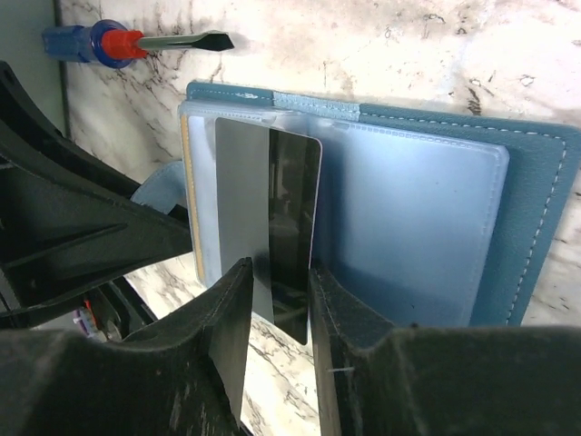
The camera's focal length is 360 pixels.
From the camera's point of view, how much farther is point (x=125, y=211) than point (x=470, y=130)? Use centimetres. -> 7
How far from point (x=65, y=262) is point (x=213, y=195)? Use centimetres. -> 8
How far does the camera sit from point (x=213, y=195)? Use centimetres. -> 16
